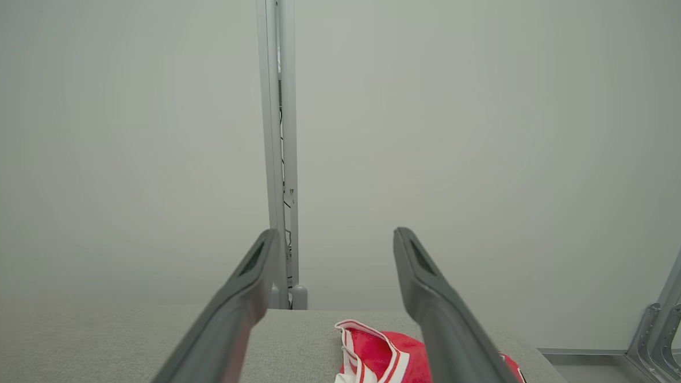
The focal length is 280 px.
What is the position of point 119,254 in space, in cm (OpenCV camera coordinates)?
(-57.4, 16.3, 69.6)

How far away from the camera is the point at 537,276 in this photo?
66.9 cm

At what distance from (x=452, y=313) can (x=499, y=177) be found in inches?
25.36

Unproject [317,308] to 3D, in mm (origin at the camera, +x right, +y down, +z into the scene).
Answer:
(-62, 314, 736)

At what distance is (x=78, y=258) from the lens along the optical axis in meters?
0.703

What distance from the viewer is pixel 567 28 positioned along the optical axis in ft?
1.817

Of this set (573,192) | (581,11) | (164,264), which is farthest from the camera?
(164,264)

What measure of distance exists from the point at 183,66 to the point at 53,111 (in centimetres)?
33.4

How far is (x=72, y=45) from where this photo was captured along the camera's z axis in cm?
58.3

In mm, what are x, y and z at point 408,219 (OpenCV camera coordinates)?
(158, 65, 661)

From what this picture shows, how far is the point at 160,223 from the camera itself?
0.677 metres

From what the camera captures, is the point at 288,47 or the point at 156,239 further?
the point at 156,239

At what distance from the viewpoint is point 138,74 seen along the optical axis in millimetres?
600

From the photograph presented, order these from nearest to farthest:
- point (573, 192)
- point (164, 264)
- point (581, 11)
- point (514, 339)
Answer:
point (514, 339), point (581, 11), point (573, 192), point (164, 264)

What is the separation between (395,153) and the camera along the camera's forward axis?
2.064 feet

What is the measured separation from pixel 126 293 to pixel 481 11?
41.73 inches

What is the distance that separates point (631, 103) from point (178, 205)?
101.2 cm

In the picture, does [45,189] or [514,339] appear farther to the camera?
[45,189]

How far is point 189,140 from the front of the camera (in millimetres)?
632

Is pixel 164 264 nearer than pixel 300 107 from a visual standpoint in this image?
No

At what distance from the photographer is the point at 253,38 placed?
1.913ft

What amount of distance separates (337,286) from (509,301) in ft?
1.412

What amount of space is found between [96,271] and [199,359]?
3.016 ft
